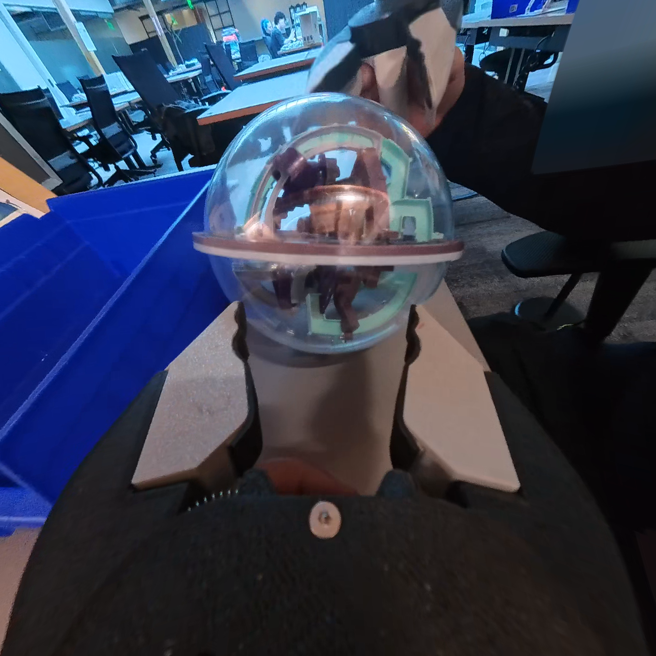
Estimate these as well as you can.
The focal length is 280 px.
Of the pair the table seen at 319,408 and the chair seen at 554,255, the one farther out is the chair.
Relative to the camera, the point at 189,422 sits at a depth of 2.8 inches.
The depth of the maze ball seen at 326,227 is 4.8 inches.
The estimated distance from the table seen at 319,408 to the blue plastic bin seen at 106,284 is 13.4 inches.
The blue plastic bin seen at 106,284 appears at a camera distance of 14.0 inches.
